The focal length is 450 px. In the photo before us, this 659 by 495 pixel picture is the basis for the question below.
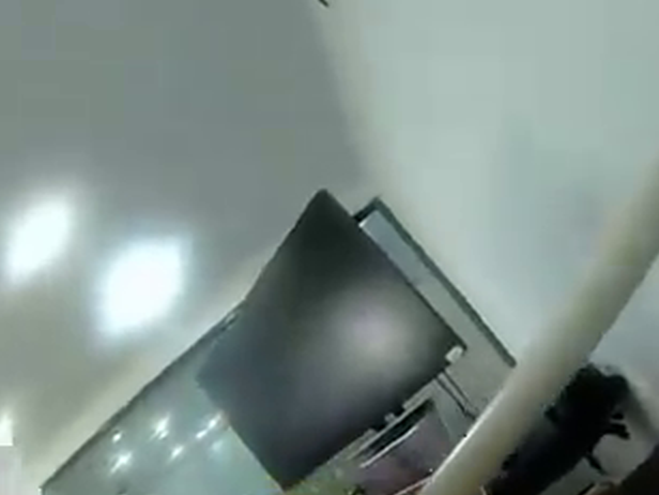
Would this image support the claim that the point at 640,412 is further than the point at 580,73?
Yes

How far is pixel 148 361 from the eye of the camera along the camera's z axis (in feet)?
10.17

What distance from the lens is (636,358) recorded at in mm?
1096

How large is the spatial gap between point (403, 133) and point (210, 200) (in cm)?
107.0

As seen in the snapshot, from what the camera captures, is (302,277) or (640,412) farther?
(640,412)

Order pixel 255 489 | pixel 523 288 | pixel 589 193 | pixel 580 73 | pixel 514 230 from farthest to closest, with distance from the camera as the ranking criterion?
pixel 255 489
pixel 523 288
pixel 514 230
pixel 589 193
pixel 580 73

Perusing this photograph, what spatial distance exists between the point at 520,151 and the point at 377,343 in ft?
2.12

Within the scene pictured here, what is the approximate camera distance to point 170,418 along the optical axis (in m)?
3.23

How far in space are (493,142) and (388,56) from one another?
487mm

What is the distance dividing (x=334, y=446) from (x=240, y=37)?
1.54 metres

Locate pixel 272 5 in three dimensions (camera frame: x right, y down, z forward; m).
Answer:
(-0.257, -0.968, 1.624)

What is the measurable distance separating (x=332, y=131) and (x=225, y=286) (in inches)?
49.17

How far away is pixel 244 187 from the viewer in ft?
7.84

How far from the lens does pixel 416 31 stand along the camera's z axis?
113.1 cm

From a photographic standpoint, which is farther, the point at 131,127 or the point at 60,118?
the point at 131,127

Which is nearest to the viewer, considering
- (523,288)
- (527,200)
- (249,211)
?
(527,200)

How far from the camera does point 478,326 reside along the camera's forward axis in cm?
276.3

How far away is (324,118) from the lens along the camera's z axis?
2.29 meters

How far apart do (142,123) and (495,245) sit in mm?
1540

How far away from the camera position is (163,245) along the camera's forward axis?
2371mm

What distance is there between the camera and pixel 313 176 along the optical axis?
261.9 cm

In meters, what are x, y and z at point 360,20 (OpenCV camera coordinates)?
(0.078, -0.778, 1.410)

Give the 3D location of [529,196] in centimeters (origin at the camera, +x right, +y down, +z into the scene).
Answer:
(55.7, -15.6, 118.5)
